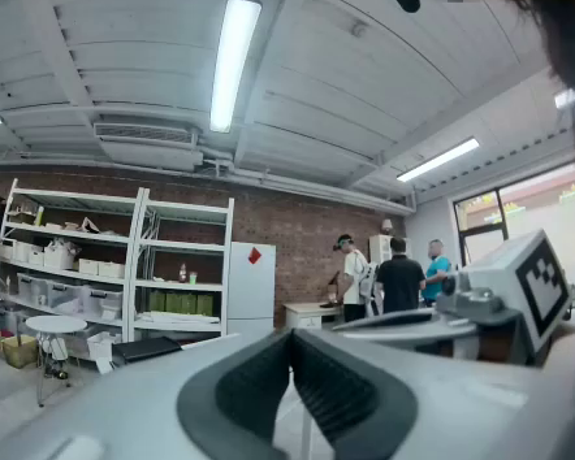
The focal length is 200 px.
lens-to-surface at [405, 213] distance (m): 4.1
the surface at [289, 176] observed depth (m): 3.5
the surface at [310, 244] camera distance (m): 3.3
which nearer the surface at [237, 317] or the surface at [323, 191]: surface at [237, 317]
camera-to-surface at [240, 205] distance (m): 3.0
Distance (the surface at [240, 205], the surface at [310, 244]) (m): 1.3
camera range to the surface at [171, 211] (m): 2.2
